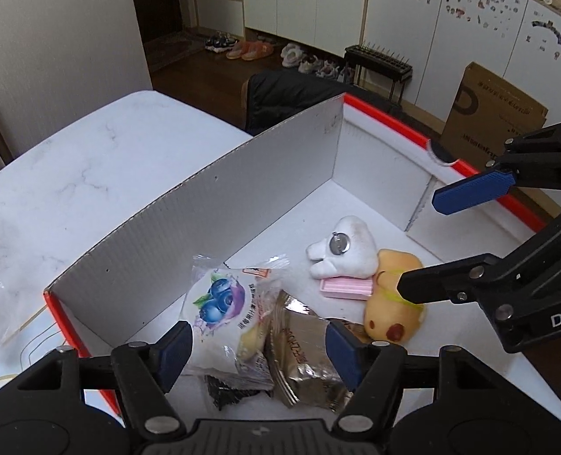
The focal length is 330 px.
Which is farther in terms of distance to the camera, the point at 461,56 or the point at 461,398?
the point at 461,56

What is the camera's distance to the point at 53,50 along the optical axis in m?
0.77

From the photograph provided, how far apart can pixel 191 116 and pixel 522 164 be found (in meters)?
0.40

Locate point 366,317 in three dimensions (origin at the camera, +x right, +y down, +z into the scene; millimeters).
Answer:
(64, 65, 232)

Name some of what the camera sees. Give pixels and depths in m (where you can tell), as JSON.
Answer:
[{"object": "white marble-patterned table", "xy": [78, 167], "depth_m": 0.370}, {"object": "crinkled bronze foil snack bag", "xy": [303, 361], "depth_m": 0.196}, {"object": "blueberry-printed clear plastic bun packet", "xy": [219, 312]}]

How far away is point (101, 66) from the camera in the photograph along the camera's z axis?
0.95 metres

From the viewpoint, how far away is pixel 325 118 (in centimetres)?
27.8

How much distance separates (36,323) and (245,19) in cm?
251.5

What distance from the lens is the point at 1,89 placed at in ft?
2.26

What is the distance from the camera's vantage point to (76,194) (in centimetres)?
34.0

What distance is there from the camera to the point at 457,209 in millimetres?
185

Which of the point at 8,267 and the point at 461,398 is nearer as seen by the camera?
the point at 461,398

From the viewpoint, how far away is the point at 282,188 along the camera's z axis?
29.3 centimetres

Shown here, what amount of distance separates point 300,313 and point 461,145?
1599 millimetres

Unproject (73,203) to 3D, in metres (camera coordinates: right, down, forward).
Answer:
(-0.240, -0.032, 0.332)

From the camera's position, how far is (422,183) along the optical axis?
10.53 inches

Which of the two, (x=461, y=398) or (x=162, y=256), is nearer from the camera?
(x=461, y=398)

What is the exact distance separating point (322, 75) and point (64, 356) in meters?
2.08
